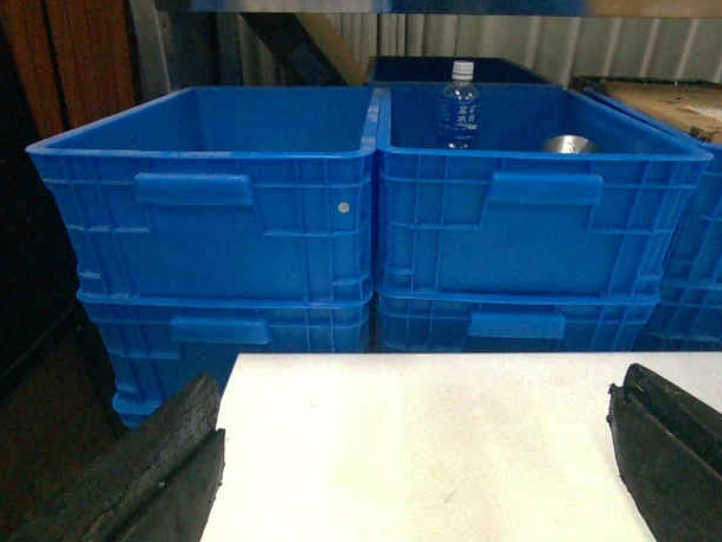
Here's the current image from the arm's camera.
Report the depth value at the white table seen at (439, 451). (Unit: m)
roughly 0.392 metres
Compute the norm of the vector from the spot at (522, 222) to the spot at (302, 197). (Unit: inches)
roughly 8.4 inches
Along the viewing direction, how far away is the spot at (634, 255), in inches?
roughly 18.9 inches
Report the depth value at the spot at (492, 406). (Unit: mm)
roughly 436 millimetres
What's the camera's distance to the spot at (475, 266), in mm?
roughly 492 millimetres
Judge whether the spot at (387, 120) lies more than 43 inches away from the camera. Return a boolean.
false
